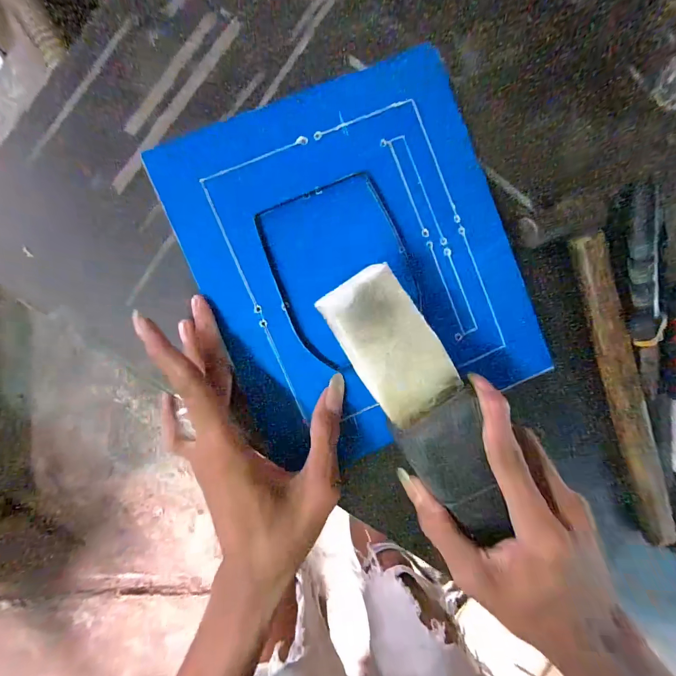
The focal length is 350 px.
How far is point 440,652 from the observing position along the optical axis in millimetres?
471

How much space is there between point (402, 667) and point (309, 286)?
53.9 cm

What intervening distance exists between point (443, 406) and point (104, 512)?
1.18 m

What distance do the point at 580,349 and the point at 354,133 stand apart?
235mm

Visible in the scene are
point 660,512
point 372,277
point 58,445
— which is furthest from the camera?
point 58,445

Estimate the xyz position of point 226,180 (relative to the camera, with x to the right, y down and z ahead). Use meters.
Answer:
(-0.071, -0.101, 0.227)

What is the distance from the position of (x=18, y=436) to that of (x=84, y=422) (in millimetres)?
161

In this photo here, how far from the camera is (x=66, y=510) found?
3.327 ft

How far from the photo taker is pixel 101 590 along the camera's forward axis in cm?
105.0

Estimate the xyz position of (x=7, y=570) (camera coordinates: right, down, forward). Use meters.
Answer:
(-1.005, 0.706, 1.078)

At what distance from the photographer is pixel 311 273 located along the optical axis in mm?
239

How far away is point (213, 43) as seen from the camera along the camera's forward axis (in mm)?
238

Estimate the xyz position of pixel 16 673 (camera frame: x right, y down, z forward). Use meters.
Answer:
(-1.001, 1.044, 1.104)

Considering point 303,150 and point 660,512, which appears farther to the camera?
point 660,512

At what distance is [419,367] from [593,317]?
0.530 feet

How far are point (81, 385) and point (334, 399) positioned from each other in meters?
1.13

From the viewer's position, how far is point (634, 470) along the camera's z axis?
278mm

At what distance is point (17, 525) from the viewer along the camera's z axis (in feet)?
3.57

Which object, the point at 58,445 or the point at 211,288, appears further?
the point at 58,445

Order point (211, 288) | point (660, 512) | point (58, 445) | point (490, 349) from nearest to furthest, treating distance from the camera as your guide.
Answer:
point (211, 288) < point (490, 349) < point (660, 512) < point (58, 445)

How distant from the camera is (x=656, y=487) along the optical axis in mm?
277

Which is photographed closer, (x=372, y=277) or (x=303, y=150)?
(x=372, y=277)

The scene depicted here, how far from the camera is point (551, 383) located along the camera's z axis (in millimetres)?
300
